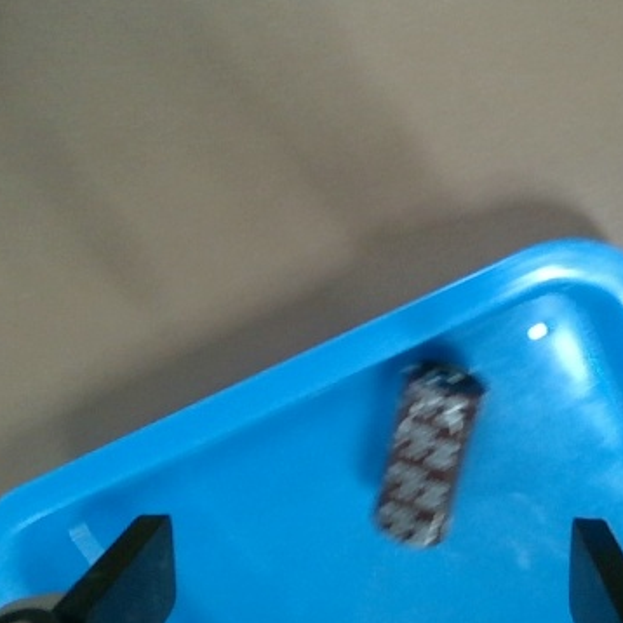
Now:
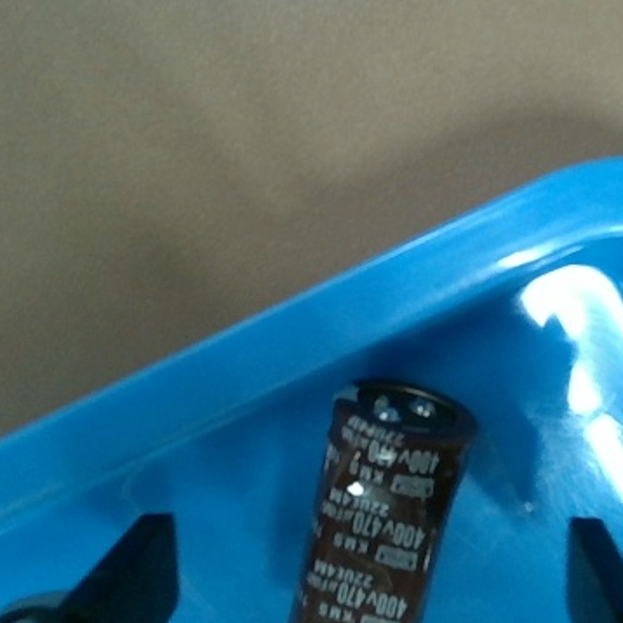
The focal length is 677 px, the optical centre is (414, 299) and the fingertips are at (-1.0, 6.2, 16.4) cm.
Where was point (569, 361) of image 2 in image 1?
[546, 350]
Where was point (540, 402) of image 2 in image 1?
[528, 374]
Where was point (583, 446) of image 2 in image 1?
[556, 404]
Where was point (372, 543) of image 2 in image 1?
[423, 454]
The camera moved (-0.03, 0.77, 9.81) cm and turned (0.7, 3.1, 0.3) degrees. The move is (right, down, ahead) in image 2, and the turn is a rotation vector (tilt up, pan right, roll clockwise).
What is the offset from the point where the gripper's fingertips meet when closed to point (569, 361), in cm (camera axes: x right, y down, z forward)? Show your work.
In image 1: (546, 350)
Lens distortion: small
With the camera's turn undone = (546, 350) rotated by (-0.7, -3.1, -0.3) degrees = (509, 357)
Disparity in x = 509 - 569 = -60 px
Pixels from centre = 509 - 414 = 95 px
Depth = (focal length * move right - pixels from centre * move ahead) / disparity = (677 * (-0.03) - 95 * 9.81) / (-60) = (-20.31 - 931.95) / (-60) = -952.26 / (-60) = 15.9 cm
Right of the camera = (x - centre x) * depth / focal length = (569 - 414) * 15.9 / 677 = 3.6 cm
Down from the camera = (y - centre y) * depth / focal length = (361 - 299) * 15.9 / 677 = 1.5 cm
Offset = (right, down, depth) - fingertips = (3.6, 1.5, 15.9) - (-1.0, 6.2, 16.4) = (4.6, -4.7, -0.5) cm
If I closed now, would that point be between the fingertips? no
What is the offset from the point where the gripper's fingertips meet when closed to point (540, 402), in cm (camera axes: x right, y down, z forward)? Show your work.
In image 1: (528, 374)
Lens distortion: small
With the camera's turn undone = (528, 374) rotated by (-0.7, -3.1, -0.3) degrees = (491, 381)
Disparity in x = 491 - 540 = -49 px
Pixels from centre = 491 - 414 = 77 px
Depth = (focal length * move right - pixels from centre * move ahead) / disparity = (677 * (-0.03) - 77 * 9.81) / (-49) = (-20.31 - 755.37) / (-49) = -775.68 / (-49) = 15.8 cm
Right of the camera = (x - centre x) * depth / focal length = (540 - 414) * 15.8 / 677 = 2.9 cm
Down from the camera = (y - centre y) * depth / focal length = (402 - 299) * 15.8 / 677 = 2.4 cm
Offset = (right, down, depth) - fingertips = (2.9, 2.4, 15.8) - (-1.0, 6.2, 16.4) = (3.9, -3.8, -0.6) cm
If I closed now, would that point be between the fingertips? no
